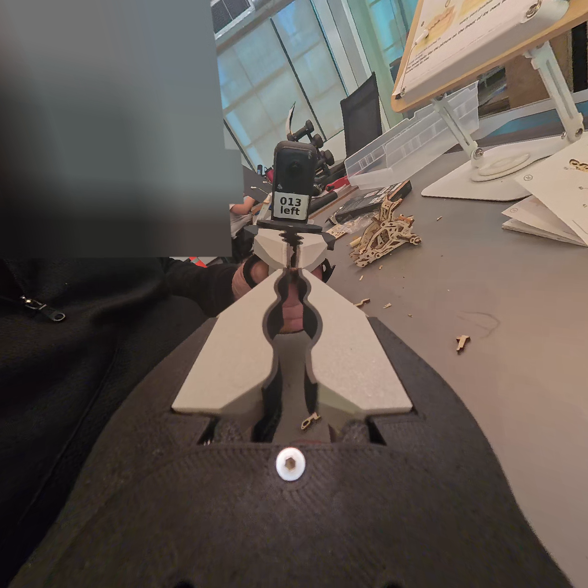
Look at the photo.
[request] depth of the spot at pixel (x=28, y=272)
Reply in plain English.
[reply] The spot at pixel (x=28, y=272) lies at roughly 176 millimeters from the camera.
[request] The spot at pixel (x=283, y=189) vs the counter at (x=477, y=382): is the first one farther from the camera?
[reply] Yes
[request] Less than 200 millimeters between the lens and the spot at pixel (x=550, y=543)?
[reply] Yes
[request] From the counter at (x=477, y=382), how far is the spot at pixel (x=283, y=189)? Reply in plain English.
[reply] From the counter at (x=477, y=382) to the spot at pixel (x=283, y=189) it is 250 millimeters.
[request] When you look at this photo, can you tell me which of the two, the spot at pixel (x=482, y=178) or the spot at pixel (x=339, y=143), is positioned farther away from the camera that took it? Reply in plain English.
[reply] Of the spot at pixel (x=482, y=178) and the spot at pixel (x=339, y=143), the one farther from the camera is the spot at pixel (x=339, y=143).
